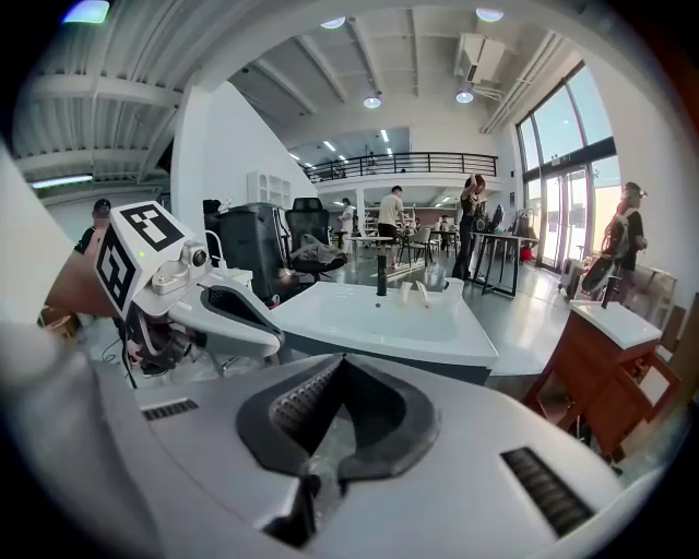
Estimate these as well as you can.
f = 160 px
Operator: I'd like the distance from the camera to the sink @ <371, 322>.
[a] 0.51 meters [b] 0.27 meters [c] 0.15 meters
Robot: [a]
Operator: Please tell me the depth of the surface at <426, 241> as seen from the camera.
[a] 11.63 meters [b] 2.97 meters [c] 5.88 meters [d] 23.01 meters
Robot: [b]
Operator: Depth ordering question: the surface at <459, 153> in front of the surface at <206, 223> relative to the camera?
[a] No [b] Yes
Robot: [a]
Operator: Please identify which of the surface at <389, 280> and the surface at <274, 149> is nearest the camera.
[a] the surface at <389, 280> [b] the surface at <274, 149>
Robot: [a]
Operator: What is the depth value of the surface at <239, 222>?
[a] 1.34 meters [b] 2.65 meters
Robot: [a]
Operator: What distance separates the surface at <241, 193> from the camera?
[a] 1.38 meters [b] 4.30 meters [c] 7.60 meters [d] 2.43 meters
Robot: [d]
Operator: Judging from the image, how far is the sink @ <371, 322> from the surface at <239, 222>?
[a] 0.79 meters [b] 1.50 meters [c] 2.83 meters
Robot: [b]
